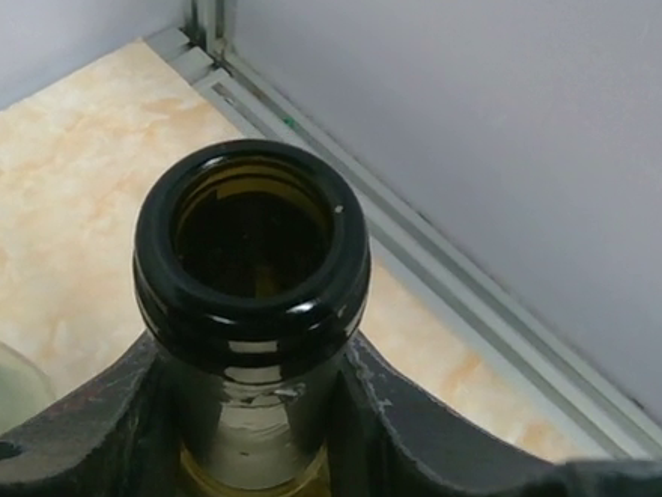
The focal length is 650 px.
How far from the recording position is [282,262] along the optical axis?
11.8 centimetres

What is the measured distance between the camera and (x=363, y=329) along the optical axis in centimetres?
38.8

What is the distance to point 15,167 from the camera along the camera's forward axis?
0.41 meters

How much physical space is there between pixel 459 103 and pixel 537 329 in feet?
0.51

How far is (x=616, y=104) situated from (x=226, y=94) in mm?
277

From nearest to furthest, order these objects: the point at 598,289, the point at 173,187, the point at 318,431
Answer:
the point at 173,187, the point at 318,431, the point at 598,289

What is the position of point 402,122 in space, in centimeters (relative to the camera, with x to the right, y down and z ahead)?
(4.7, -8.4, 44.0)

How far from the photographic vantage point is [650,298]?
1.232 ft

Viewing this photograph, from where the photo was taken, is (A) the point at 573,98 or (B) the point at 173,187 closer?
(B) the point at 173,187

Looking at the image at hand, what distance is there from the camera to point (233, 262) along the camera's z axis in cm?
11.7

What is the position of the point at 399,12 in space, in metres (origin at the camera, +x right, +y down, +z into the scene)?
(0.039, -0.138, 0.382)

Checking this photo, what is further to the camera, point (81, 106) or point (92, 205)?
point (81, 106)

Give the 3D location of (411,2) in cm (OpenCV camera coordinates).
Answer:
(4.5, -14.0, 37.2)

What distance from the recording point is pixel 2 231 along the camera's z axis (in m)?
0.39

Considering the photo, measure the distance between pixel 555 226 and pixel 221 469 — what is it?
0.32 m

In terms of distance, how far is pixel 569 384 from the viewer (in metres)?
0.40

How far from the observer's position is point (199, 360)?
93mm

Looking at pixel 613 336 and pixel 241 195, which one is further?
pixel 613 336

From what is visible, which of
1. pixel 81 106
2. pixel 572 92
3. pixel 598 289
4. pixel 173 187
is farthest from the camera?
pixel 81 106

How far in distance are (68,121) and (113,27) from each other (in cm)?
8.7

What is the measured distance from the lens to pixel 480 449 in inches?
3.08

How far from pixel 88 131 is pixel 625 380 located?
386 millimetres

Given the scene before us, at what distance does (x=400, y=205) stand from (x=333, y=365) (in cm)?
37.6
